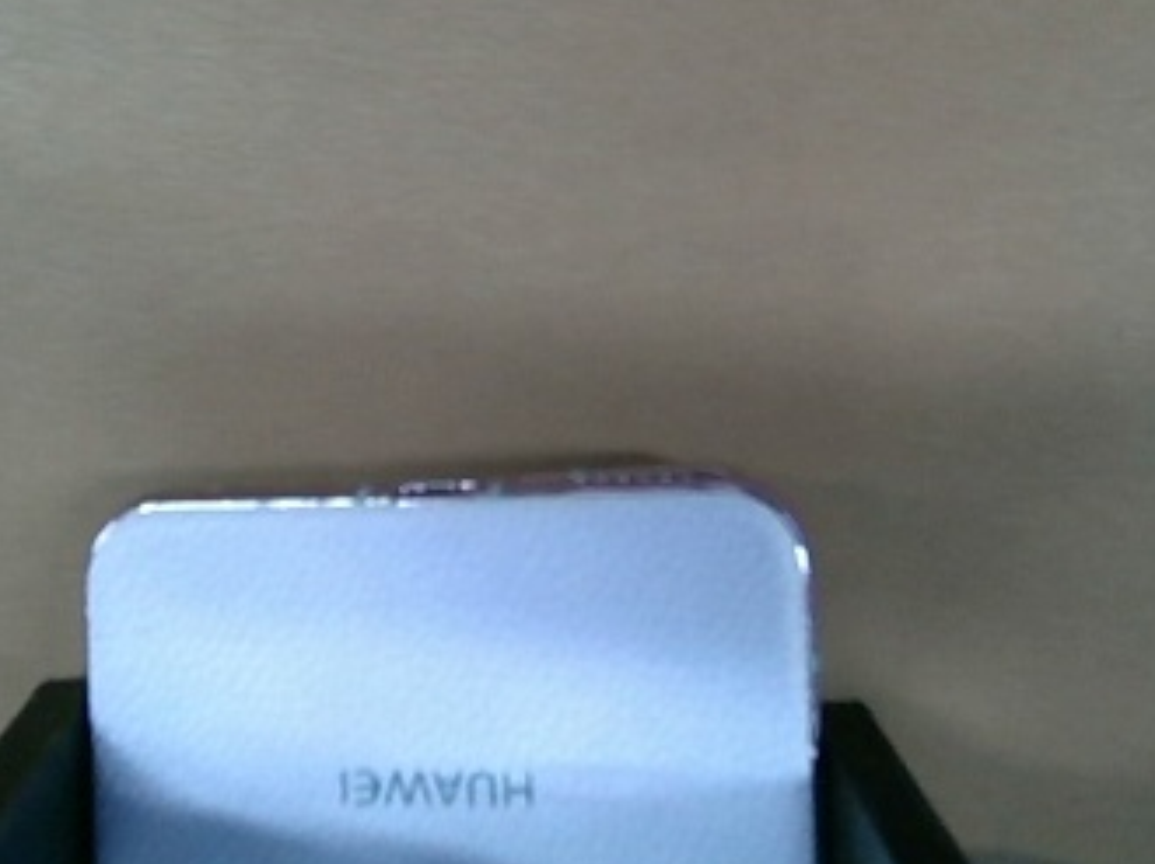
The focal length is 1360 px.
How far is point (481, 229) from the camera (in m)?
0.150
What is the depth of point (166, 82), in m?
0.150
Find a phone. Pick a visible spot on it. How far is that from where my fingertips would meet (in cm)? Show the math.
Where the fingertips would meet: pixel (472, 739), depth ≈ 16.4 cm
Phone: pixel (456, 750), depth ≈ 13.6 cm
Ahead = object depth - fingertip depth = 13.6 - 16.4 = -2.8 cm
Right of the fingertips ≈ 0.0 cm
Down from the fingertips ≈ -0.9 cm
Total distance = √(ahead² + right² + down²) = √((-2.8)² + 0.0² + (-0.9)²) = 2.9 cm
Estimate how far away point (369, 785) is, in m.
0.136
